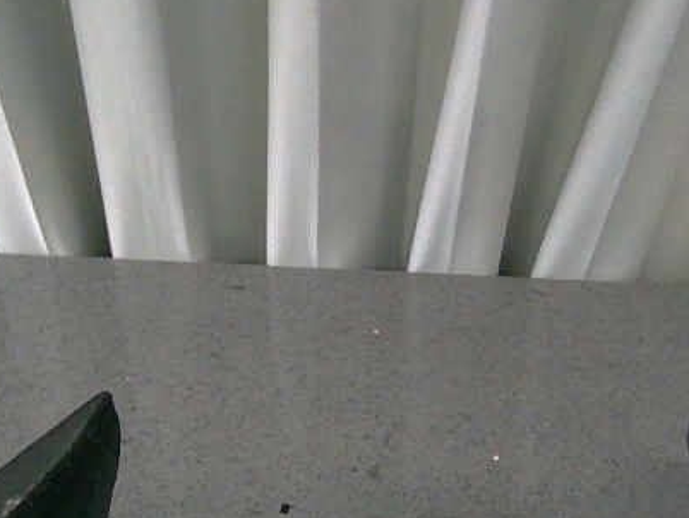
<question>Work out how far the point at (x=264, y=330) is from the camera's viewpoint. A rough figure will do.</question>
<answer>I'd say 57 centimetres.</answer>
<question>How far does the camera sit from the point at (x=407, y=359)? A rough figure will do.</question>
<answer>About 54 centimetres from the camera.</answer>
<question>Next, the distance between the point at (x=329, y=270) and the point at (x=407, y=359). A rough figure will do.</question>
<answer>Close to 15 centimetres.</answer>
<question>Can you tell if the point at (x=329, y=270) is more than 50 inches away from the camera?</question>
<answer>No</answer>
